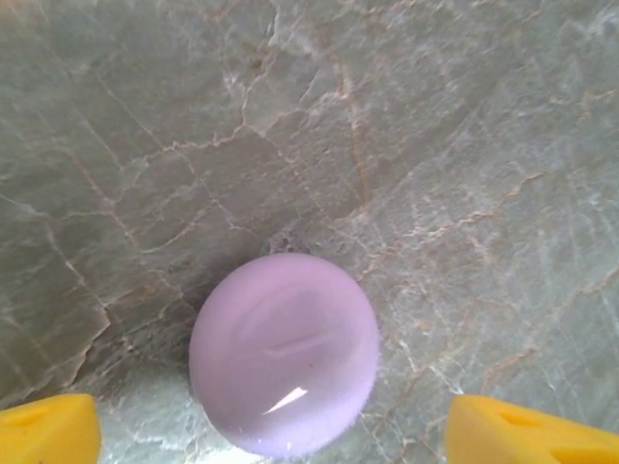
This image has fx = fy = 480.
Before I do anything, I need to know how wide the closed lilac round charging case is. Measure in inches. No need to be exact. Spell it out.
Answer: Two inches
From where this photo was taken, how far away is the closed lilac round charging case? Measure in inches. No need to be exact. Spell it out.
Answer: Four inches
